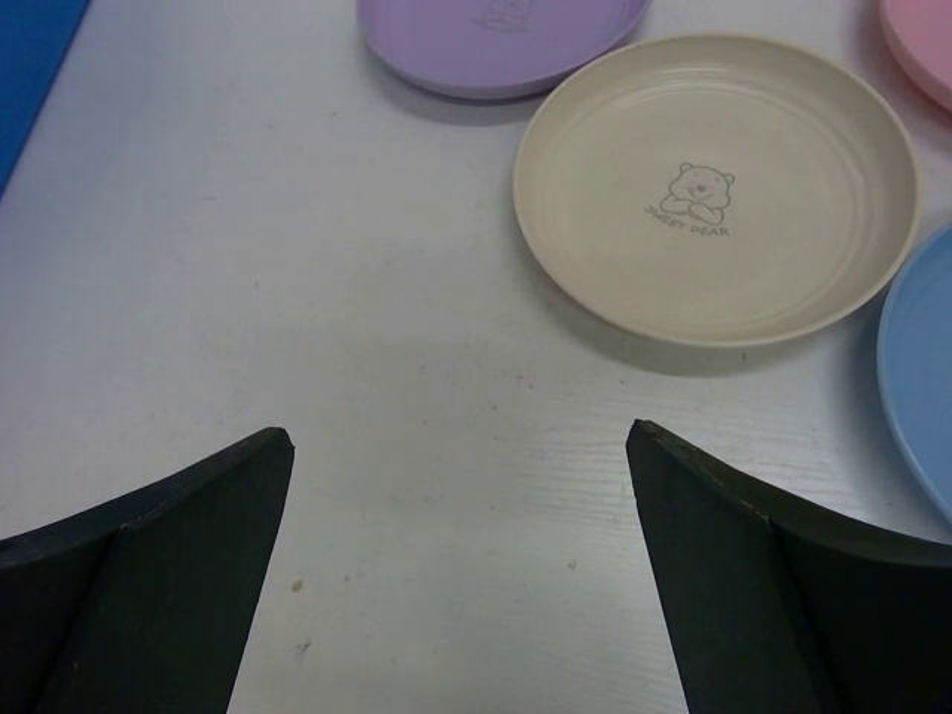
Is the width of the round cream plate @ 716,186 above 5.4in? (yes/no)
Yes
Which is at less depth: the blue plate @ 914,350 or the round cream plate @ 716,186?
The blue plate
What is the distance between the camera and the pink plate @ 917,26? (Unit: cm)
33.3cm
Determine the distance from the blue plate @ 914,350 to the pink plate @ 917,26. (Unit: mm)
203mm
